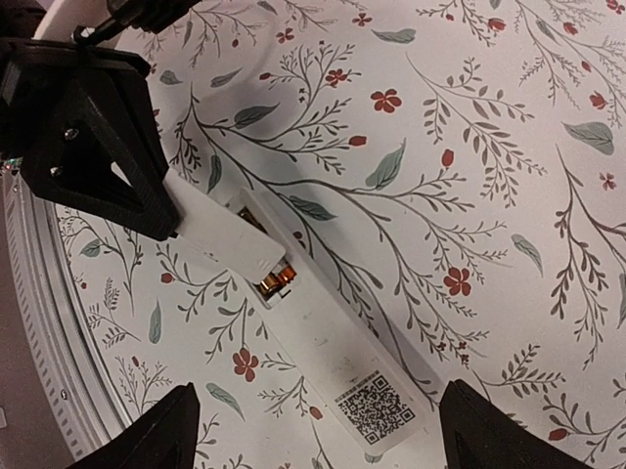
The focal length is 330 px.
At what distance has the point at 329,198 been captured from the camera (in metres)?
0.18

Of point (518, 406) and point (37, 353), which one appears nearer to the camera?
point (518, 406)

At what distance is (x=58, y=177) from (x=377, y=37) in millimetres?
195

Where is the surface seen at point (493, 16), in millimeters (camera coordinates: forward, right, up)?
(160, 113, 138)

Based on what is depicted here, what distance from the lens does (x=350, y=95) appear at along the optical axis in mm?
182

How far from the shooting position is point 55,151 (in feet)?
0.38

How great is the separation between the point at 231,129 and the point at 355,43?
9.7 centimetres

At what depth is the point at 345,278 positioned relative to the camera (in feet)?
0.55

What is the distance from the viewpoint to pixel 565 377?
122mm

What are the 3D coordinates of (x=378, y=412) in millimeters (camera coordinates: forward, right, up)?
(131, 28, -79)

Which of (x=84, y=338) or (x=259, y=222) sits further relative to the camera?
(x=84, y=338)

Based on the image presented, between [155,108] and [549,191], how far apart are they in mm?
277

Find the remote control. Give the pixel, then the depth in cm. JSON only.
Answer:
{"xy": [337, 357], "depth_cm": 14.1}

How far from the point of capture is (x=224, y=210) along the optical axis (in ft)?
0.45

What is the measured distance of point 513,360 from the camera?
13.4 centimetres

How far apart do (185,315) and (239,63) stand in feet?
0.58

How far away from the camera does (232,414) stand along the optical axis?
0.17 meters

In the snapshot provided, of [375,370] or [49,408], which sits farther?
[49,408]
